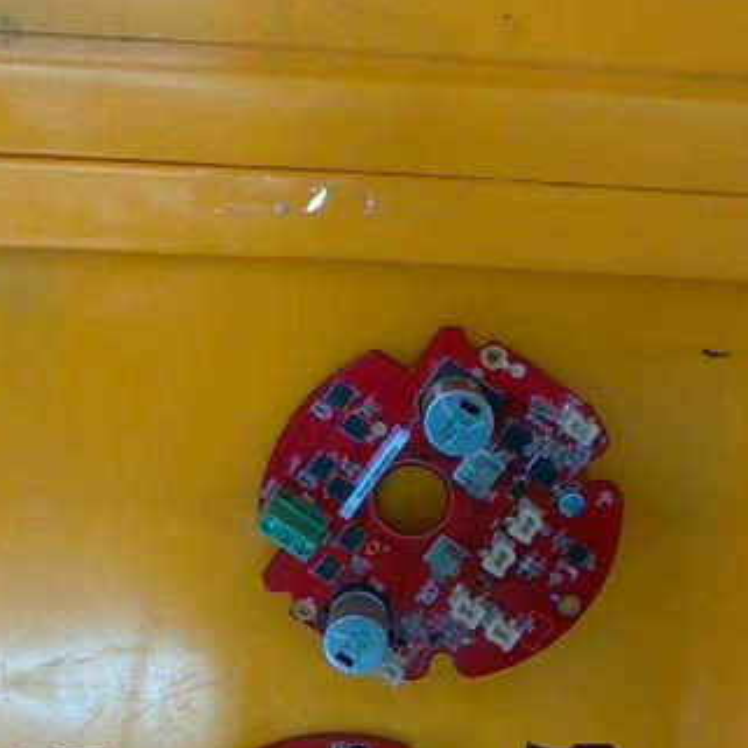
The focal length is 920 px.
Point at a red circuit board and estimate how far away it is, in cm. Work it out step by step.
Location: (502, 597)
Edge pixels: (297, 410), (584, 609)
Apparent size = sqrt((584 - 297)^2 + (609 - 410)^2) = 349 px
True size ≈ 9.1 cm
Depth = focal length * true size / apparent size = 920 * 9.1 / 349 = 24.0 cm
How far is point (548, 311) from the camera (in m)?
0.230
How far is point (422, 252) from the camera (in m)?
0.158
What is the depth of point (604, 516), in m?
0.232
